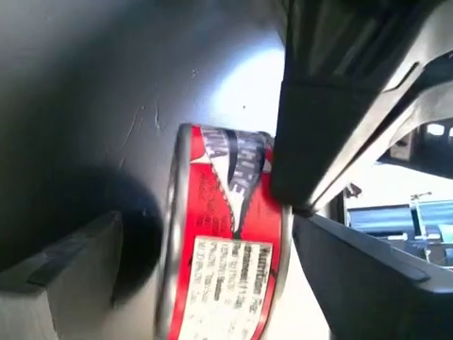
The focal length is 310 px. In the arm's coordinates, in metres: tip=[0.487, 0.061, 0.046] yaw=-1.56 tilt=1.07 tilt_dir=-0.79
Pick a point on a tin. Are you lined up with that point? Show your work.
Tin: at (226, 235)
Spot straight below the gripper: (114, 232)
Gap right in the image ~ -0.017 m (measured in the arm's xy plane; from this camera angle, the point appears right of the landing spot)
Gap up in the image ~ -0.006 m
Image right, in the arm's axes = (cos(yaw), sin(yaw)) = (cos(-1.56), sin(-1.56)) = (0.011, -1.000)
Image up, in the arm's axes = (-sin(yaw), cos(yaw)) = (1.000, 0.011)
Move = gap right * image right + gap up * image up = -0.017 * (0.011, -1.000) + (-0.006) * (1.000, 0.011) = (-0.006, 0.017) m
Goal = tip + move = (0.487, 0.061) + (-0.006, 0.017) = (0.481, 0.078) m
Distance to move = sqrt((-0.006)**2 + 0.017**2) = 0.018 m
Lined up (within 0.02 m)? 0.018 < 0.02, so yes
